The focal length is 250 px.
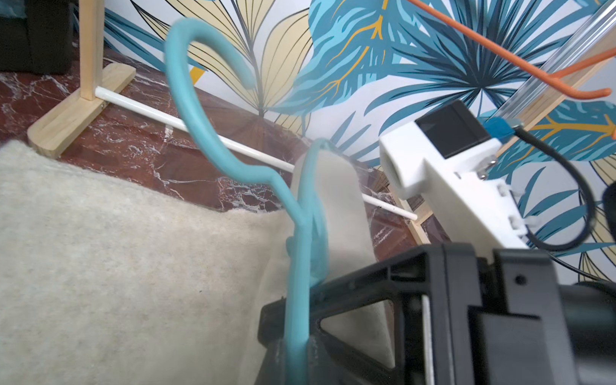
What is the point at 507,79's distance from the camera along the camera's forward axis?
24.62 inches

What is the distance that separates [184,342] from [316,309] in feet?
0.409

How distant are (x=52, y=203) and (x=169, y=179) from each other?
122mm

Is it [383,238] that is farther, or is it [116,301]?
[383,238]

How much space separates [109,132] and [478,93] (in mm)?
739

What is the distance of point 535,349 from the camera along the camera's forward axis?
71 millimetres

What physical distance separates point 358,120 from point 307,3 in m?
0.248

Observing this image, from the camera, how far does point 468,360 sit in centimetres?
7.5

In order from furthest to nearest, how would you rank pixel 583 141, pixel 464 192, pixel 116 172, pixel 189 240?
pixel 583 141
pixel 116 172
pixel 189 240
pixel 464 192

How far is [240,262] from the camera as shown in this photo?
0.240 metres

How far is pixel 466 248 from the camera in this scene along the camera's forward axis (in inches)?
3.40

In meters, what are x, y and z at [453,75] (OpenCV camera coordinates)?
(0.319, -0.241, 0.595)

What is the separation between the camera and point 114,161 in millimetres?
278

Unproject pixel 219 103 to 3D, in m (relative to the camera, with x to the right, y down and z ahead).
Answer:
(-0.172, -0.160, 0.491)

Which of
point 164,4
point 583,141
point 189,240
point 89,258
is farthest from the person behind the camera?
point 583,141

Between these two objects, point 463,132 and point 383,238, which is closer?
point 463,132

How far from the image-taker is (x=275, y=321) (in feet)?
0.369

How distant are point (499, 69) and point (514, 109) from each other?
0.346ft

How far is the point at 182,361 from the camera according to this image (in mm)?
165

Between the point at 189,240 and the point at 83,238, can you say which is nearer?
the point at 83,238

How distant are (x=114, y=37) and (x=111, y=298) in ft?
1.460

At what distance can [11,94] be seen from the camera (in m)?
0.265

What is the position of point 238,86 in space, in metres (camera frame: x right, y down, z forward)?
(-0.141, -0.198, 0.512)
